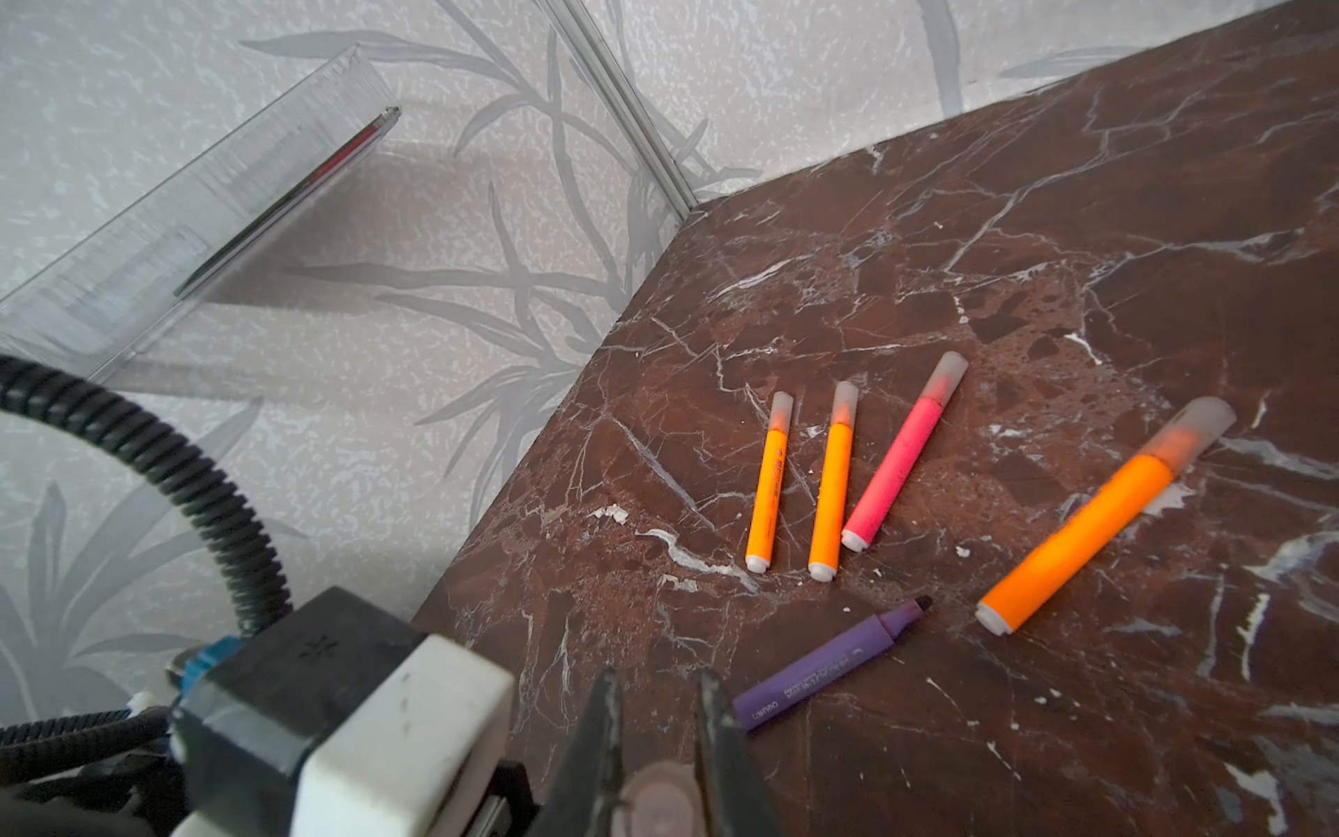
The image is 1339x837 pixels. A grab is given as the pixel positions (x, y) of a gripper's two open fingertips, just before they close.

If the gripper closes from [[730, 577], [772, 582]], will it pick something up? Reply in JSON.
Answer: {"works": false, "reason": "slips"}

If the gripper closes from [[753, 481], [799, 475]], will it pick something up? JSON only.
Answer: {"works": true}

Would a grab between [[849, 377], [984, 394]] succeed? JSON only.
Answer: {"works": false, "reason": "off_balance"}

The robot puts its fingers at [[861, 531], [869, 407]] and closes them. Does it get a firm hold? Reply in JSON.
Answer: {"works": false, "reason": "finger_hits_object"}

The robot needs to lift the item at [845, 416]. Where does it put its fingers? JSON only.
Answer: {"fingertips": [[816, 445], [930, 479]]}

